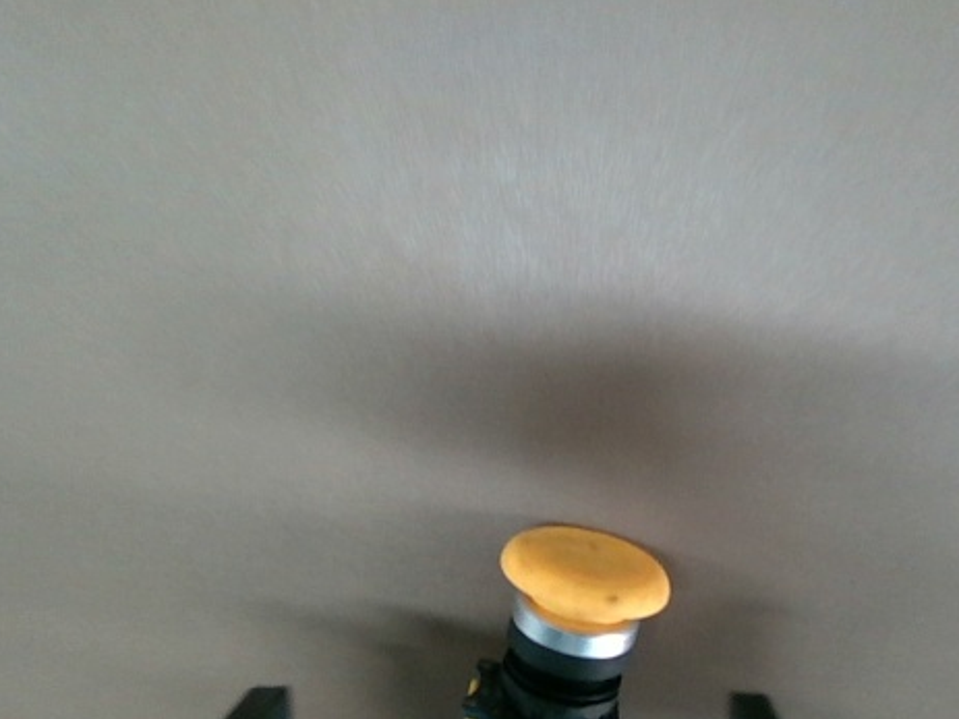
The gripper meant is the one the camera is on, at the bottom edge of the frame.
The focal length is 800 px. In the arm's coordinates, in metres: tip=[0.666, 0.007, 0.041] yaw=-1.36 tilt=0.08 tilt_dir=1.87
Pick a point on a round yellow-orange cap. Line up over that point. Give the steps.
Round yellow-orange cap: pixel (585, 577)
Spot straight below the gripper: (527, 675)
Offset right in the picture ~ 0.014 m
Offset up in the picture ~ 0.023 m
Picture right, in the arm's axes = (cos(yaw), sin(yaw)) = (cos(-1.36), sin(-1.36)) = (0.209, -0.978)
Picture up, in the arm's axes = (-sin(yaw), cos(yaw)) = (0.978, 0.209)
Move = offset right * picture right + offset up * picture up = 0.014 * (0.209, -0.978) + 0.023 * (0.978, 0.209) = (0.025, -0.009) m
Goal = tip + move = (0.666, 0.007) + (0.025, -0.009) = (0.691, -0.002) m
Distance to move = sqrt(0.025**2 + (-0.009)**2) = 0.027 m
Lined up already (within 0.02 m)? 0.027 >= 0.02, so no
